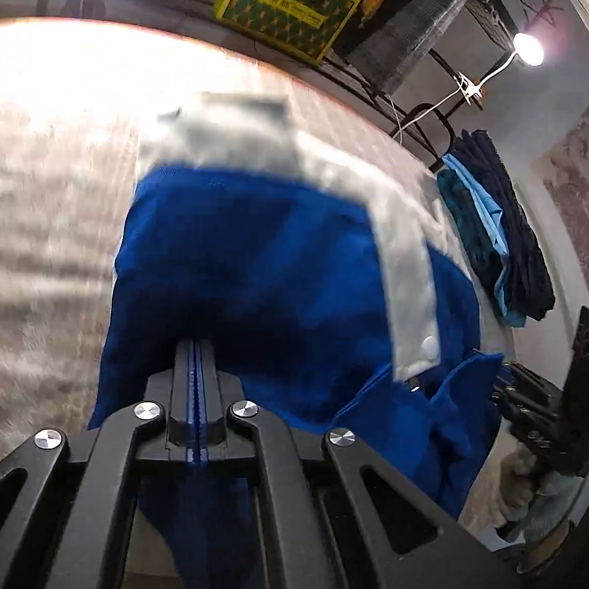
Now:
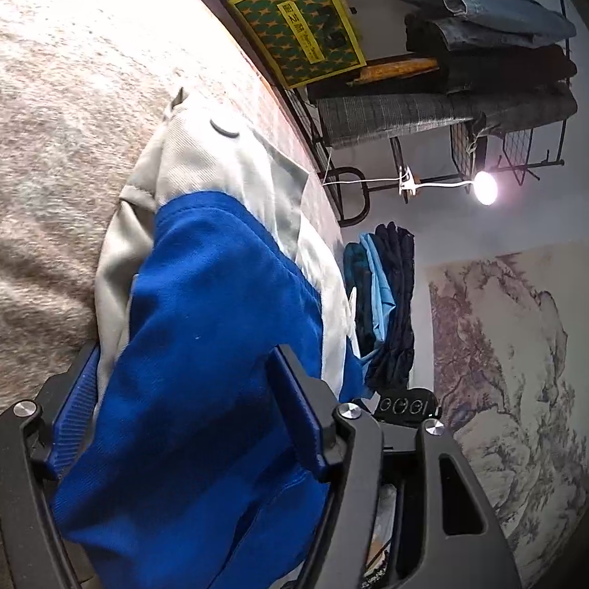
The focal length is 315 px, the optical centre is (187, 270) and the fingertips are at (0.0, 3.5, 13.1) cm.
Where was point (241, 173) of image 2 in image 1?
[188, 143]
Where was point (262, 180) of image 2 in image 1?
[225, 132]
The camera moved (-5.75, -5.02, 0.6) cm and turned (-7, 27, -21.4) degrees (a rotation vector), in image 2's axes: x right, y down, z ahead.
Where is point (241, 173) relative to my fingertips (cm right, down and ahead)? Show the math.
In image 1: (188, 143)
Lens distortion: small
Corrected for the turn = (188, 143) rotated by (7, -27, 21.4) degrees = (92, 64)
Parallax in x = 92 - 241 = -149 px
Pixels from centre = 92 - 187 = -95 px
Depth = (focal length * move right - pixels from centre * move ahead) / parallax = (315 * (-5.75) - (-95) * 0.6) / (-149) = (-1811.25 - (-57)) / (-149) = -1754.25 / (-149) = 11.8 cm
Right of the camera ≈ 2.1 cm
Down from the camera ≈ -3.8 cm
From the fingertips = (right, down, depth) - fingertips = (2.1, -3.8, 11.8) - (0.0, 3.5, 13.1) = (2.1, -7.3, -1.3) cm
Between the fingers? no
